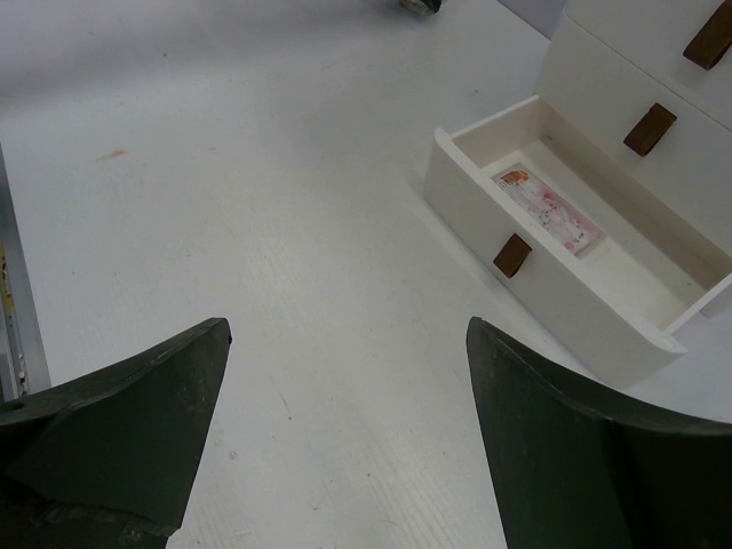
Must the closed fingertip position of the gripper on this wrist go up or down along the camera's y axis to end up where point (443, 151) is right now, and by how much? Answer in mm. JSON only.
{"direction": "up", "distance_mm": 132}

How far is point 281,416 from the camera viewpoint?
0.344 m

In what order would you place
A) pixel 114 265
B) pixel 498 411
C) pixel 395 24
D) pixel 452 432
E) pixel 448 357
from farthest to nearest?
pixel 395 24
pixel 114 265
pixel 448 357
pixel 452 432
pixel 498 411

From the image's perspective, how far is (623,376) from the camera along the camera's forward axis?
34.9 cm

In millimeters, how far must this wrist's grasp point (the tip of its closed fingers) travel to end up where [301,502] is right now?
217

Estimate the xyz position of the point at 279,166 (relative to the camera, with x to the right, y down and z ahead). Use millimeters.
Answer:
(-94, -124, 484)

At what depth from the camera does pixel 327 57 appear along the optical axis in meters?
0.592

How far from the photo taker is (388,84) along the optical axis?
0.566 m

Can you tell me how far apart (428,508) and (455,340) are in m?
0.133

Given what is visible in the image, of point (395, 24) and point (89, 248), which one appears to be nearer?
point (89, 248)

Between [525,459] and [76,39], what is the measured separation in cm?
75.2

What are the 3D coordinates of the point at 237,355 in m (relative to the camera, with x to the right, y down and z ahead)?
(-0.106, 0.061, 0.369)

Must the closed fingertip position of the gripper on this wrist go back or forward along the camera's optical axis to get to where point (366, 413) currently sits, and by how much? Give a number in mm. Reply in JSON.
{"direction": "forward", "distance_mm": 198}

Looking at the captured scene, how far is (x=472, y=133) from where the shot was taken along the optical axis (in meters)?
0.420

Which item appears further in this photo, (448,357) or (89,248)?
(89,248)

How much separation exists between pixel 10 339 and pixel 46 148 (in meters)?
0.233

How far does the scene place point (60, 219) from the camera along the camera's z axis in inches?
17.22

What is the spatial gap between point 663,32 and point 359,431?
36.5 cm

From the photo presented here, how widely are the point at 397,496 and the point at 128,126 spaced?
0.485 metres

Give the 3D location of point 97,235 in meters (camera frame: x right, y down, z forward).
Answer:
(-0.259, -0.045, 0.429)

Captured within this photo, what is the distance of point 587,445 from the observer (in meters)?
0.072

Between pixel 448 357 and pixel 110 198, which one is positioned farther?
pixel 110 198

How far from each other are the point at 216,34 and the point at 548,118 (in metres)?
0.457

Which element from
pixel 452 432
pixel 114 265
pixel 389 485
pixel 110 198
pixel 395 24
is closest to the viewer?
pixel 389 485

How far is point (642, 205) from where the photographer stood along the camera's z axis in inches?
17.79

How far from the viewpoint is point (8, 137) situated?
0.495 meters

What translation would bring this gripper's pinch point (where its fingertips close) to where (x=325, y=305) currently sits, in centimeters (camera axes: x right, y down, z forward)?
(-3.0, 0.5, 24.6)
